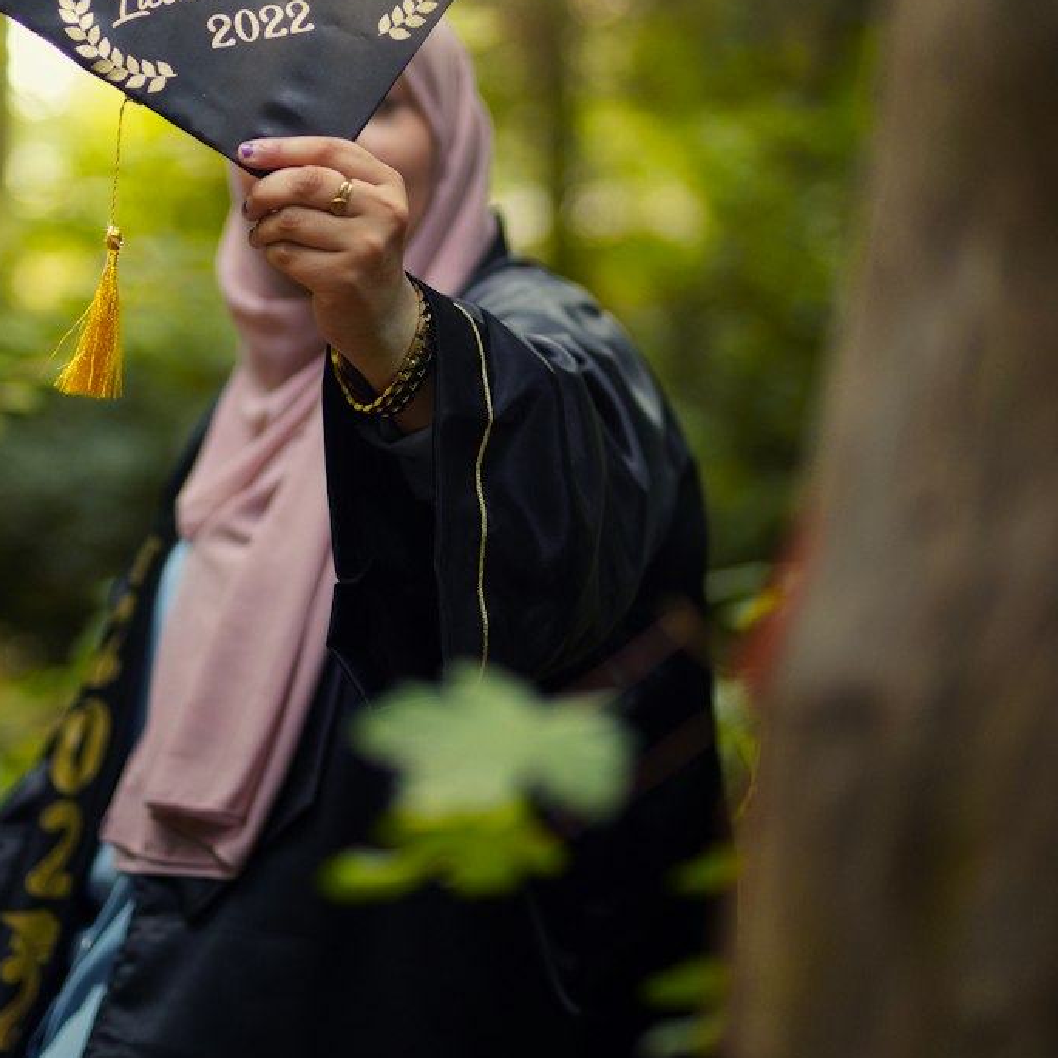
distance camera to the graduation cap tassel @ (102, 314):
113 centimetres
